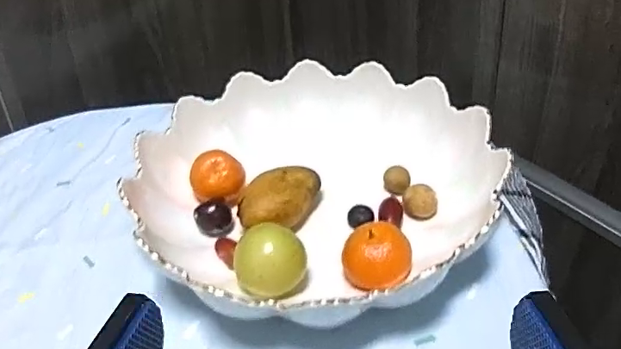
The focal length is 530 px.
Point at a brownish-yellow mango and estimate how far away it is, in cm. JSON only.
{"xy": [279, 196], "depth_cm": 38.3}
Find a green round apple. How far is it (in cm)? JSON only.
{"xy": [270, 259], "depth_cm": 32.8}
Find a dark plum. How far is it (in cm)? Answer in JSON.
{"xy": [213, 217], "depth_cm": 39.2}
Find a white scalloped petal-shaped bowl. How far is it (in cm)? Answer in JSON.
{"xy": [319, 112], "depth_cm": 49.2}
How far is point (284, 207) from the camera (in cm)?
38.1
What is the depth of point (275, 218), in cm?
37.7
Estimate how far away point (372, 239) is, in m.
0.339
